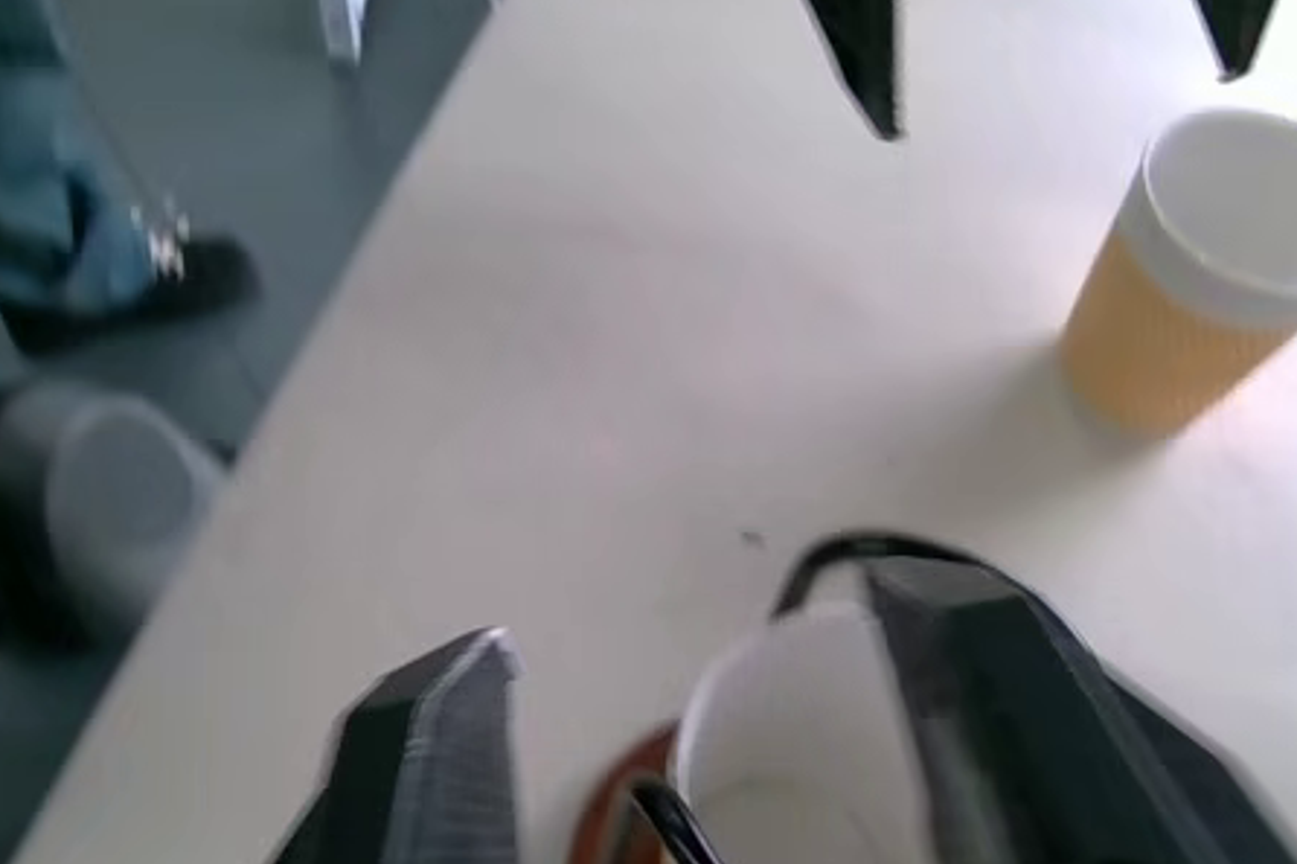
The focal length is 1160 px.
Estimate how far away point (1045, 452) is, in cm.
38.2
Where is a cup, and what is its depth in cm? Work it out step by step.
Position in the image: (1251, 222)
Opposite edges: (1133, 180), (1275, 349)
Size in the image = sqrt((1275 - 1133)^2 + (349 - 180)^2) = 221 px
True size ≈ 6.4 cm
Depth = focal length * true size / size in the image = 1160 * 6.4 / 221 = 33.6 cm
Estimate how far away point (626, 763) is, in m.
0.305
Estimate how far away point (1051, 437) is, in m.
0.385
